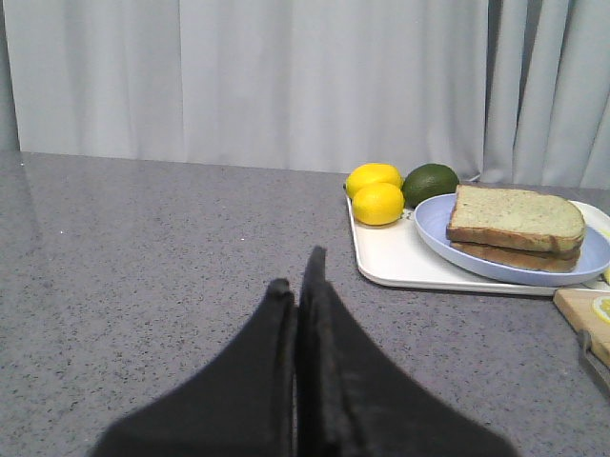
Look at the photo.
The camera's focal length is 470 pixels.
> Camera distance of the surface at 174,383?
About 35.8 centimetres
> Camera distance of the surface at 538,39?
About 74.7 centimetres
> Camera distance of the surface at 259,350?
About 8.3 centimetres
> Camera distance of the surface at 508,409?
About 35.2 centimetres
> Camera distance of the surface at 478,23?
About 73.0 centimetres
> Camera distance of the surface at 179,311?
About 43.9 centimetres
